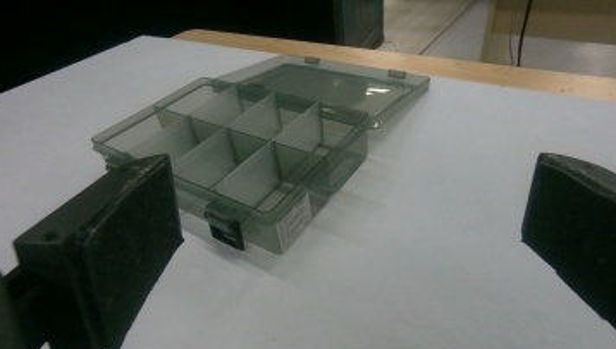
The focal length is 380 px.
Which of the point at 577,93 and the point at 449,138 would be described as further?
the point at 577,93

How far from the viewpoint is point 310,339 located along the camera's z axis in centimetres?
19.7

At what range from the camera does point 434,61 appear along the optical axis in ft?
1.633

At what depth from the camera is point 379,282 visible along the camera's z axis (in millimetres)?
219

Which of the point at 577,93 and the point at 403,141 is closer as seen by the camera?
the point at 403,141

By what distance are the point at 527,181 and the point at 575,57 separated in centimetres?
130.7

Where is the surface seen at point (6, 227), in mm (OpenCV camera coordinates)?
(-239, 42, 305)

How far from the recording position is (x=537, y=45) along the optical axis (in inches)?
54.24

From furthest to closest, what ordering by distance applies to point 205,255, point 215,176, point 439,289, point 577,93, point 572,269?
1. point 577,93
2. point 215,176
3. point 205,255
4. point 439,289
5. point 572,269

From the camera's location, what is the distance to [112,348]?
2.61 inches

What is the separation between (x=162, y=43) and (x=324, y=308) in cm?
59.5

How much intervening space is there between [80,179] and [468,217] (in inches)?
13.09

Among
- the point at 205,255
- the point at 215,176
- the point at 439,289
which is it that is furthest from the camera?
the point at 215,176

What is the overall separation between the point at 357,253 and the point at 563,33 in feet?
4.685

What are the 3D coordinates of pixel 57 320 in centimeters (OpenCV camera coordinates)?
(-4.0, 2.4, 6.1)

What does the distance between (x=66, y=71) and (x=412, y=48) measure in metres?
2.072

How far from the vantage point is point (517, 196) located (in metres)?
0.257

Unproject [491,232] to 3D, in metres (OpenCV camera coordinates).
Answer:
(0.119, 0.038, 0.236)

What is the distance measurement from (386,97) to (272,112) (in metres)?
0.126

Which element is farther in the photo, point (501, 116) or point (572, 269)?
point (501, 116)

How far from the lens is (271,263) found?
244 mm

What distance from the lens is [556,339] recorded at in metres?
0.176

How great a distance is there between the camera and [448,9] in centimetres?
282.5
